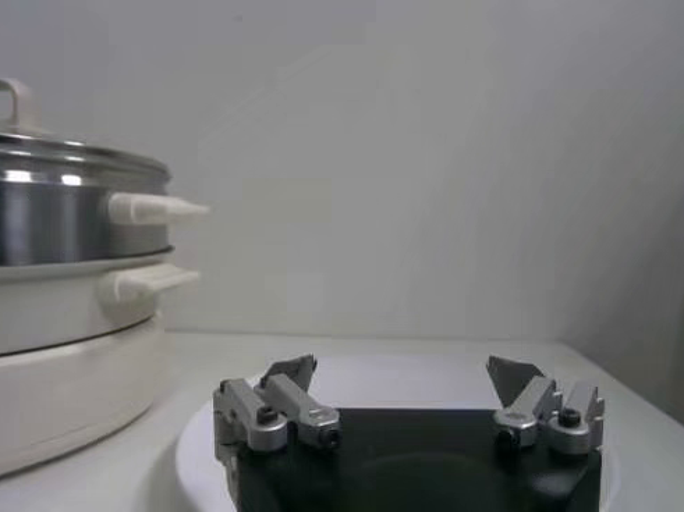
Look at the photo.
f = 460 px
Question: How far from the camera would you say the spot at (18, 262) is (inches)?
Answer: 12.6 inches

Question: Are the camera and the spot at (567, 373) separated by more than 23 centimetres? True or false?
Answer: true

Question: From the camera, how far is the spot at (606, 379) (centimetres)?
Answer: 53.3 centimetres

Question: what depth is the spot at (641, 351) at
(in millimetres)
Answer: 712 millimetres

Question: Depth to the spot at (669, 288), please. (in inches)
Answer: 27.4 inches

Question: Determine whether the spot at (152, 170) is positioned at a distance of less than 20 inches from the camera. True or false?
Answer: true

